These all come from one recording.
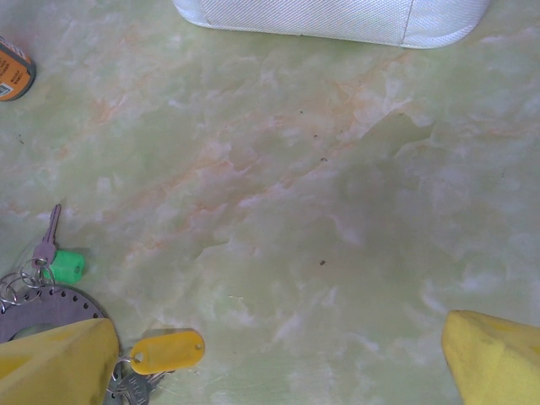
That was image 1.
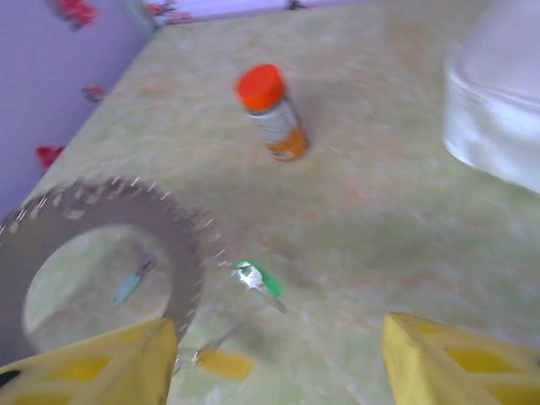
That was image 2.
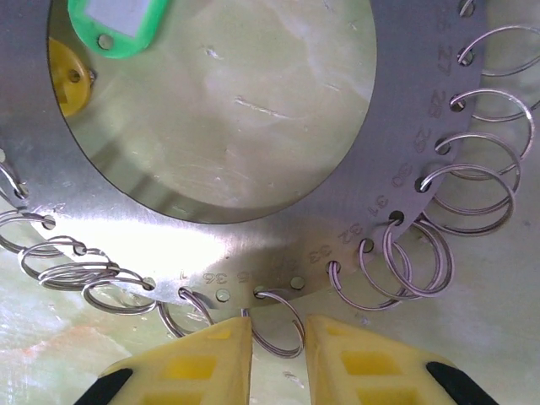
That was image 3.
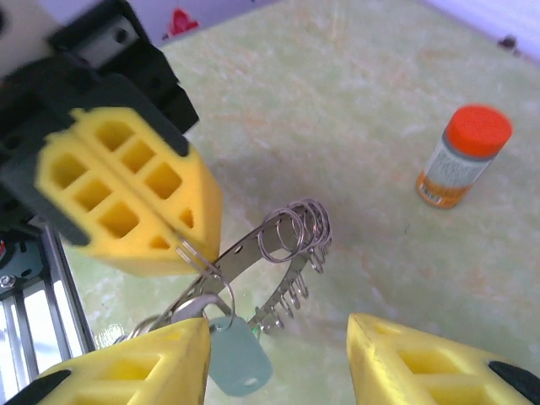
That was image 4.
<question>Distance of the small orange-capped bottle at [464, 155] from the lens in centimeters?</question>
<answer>about 30.2 cm</answer>
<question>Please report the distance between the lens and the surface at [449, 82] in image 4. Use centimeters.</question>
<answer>about 49.0 cm</answer>
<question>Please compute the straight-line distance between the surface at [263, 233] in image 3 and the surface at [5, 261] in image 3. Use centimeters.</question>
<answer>about 9.2 cm</answer>
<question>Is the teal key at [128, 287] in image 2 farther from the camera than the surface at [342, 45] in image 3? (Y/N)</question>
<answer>Y</answer>
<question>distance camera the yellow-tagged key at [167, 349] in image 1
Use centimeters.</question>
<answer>about 21.8 cm</answer>
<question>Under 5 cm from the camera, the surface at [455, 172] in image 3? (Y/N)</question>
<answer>N</answer>
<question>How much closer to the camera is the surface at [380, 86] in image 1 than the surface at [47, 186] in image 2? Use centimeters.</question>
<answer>35.9 cm</answer>
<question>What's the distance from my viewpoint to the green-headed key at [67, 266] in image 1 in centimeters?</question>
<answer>about 24.6 cm</answer>
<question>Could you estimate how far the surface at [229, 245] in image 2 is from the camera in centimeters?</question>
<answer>about 38.1 cm</answer>
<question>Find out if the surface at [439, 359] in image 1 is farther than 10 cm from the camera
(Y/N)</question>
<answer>Y</answer>
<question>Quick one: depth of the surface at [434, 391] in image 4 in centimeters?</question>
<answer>about 5.7 cm</answer>
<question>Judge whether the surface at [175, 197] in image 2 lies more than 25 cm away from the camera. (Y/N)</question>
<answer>Y</answer>
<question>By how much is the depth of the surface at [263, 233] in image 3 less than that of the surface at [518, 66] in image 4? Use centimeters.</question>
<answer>40.8 cm</answer>
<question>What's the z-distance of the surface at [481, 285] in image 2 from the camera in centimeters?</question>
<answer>about 26.9 cm</answer>
